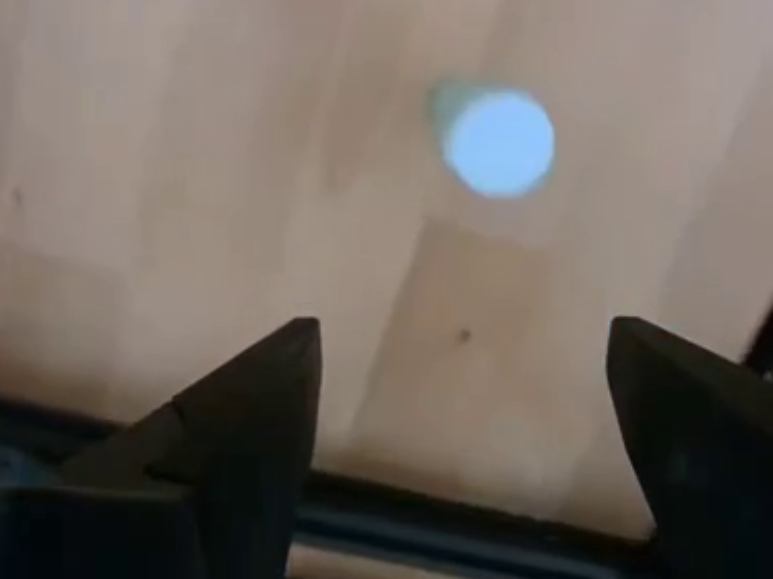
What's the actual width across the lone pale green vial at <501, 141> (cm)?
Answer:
2.9
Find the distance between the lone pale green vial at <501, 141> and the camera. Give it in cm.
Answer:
16.9
